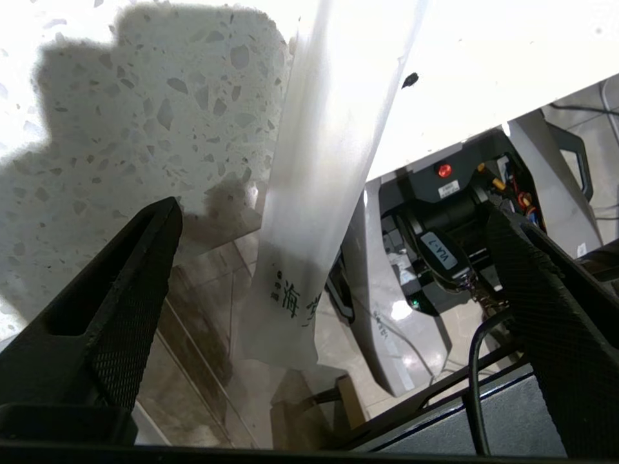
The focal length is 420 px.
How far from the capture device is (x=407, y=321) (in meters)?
0.960

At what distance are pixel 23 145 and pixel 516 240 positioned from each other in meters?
0.140

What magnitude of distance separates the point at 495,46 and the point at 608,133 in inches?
46.13

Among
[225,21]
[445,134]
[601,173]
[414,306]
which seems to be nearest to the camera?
[225,21]

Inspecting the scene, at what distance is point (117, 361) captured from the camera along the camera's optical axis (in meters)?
0.086

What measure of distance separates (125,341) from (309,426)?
4.206 ft

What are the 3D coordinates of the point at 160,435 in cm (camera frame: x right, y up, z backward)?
(-17.4, -23.8, -47.9)

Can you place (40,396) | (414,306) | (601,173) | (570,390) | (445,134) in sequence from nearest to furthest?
(40,396) → (570,390) → (445,134) → (414,306) → (601,173)

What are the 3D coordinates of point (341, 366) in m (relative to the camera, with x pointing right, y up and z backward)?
(0.095, -0.404, -1.254)

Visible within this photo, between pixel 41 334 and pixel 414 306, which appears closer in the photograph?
pixel 41 334

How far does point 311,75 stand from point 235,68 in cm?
2.3

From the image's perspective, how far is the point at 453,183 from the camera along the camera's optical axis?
802 millimetres

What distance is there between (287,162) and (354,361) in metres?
1.208

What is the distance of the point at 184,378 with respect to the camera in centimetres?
46.3

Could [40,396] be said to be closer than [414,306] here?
Yes

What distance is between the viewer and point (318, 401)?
1.284 m

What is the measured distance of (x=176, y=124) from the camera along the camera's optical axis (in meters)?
0.121

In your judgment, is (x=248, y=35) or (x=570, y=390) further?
(x=248, y=35)

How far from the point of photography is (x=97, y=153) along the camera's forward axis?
0.120 meters

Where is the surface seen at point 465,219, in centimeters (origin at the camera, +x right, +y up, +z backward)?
(31.7, 2.6, -85.9)

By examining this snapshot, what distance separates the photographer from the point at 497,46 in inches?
5.03

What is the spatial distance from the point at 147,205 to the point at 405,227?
0.765 meters

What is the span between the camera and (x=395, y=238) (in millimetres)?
862
